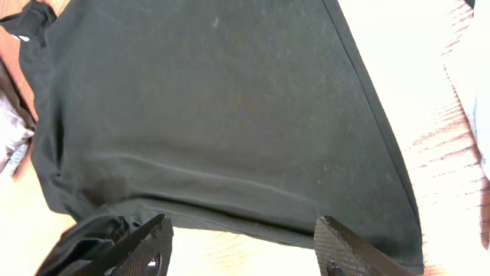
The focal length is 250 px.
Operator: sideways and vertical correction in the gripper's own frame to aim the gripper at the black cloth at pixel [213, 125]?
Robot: 3.6 cm left; 3.6 cm down
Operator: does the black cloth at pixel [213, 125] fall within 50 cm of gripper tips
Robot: Yes
